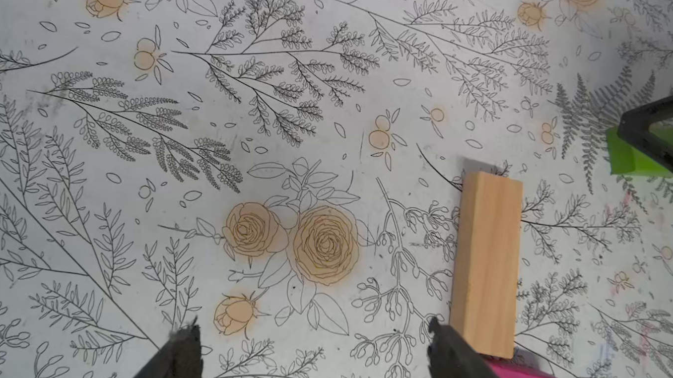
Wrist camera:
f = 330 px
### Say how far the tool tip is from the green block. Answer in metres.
Estimated at 0.241 m.

